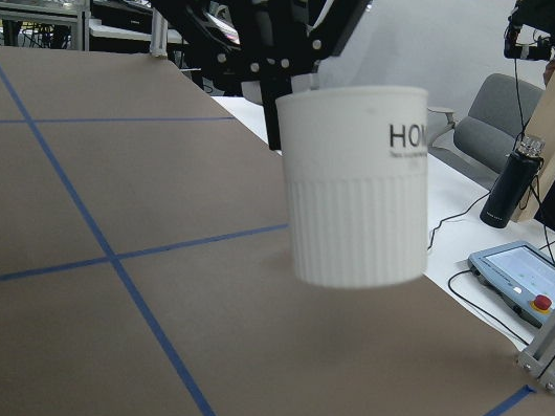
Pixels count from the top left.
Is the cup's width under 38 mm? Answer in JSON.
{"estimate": false}
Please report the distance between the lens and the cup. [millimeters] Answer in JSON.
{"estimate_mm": 260}
